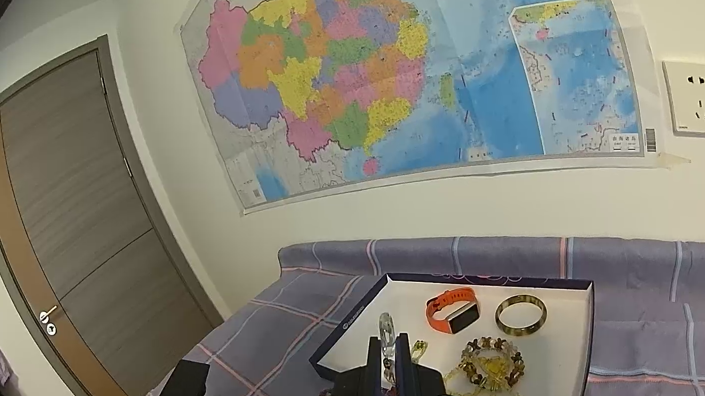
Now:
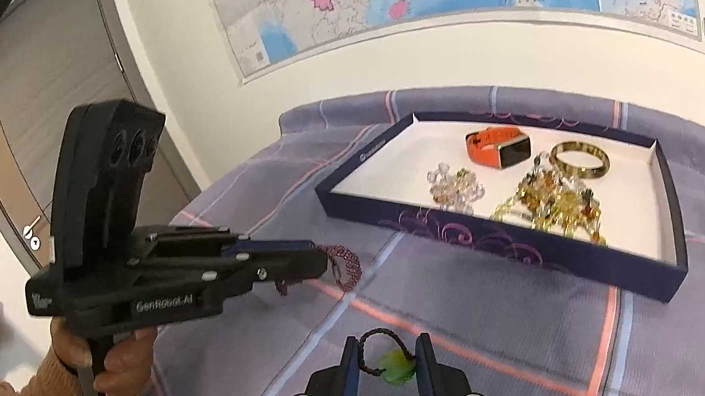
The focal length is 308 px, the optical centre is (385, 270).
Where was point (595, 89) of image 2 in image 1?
[544, 230]
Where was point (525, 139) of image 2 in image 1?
[473, 306]
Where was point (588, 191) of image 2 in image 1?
[517, 354]
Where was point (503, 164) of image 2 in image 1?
[453, 331]
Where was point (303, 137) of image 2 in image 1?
[300, 284]
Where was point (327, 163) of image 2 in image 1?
[320, 319]
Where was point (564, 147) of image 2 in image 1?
[510, 302]
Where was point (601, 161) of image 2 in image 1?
[539, 314]
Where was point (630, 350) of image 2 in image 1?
out of view
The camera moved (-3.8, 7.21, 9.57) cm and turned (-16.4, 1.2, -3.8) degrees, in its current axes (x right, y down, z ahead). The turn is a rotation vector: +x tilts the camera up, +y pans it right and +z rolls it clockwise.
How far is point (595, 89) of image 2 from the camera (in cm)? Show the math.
Match in image 1: (544, 230)
Lens distortion: too large to triangulate
Depth by eye ≈ 25.9 cm
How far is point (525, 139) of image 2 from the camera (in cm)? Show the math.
Match in image 1: (473, 306)
Lens distortion: too large to triangulate
Depth by eye ≈ 24.9 cm
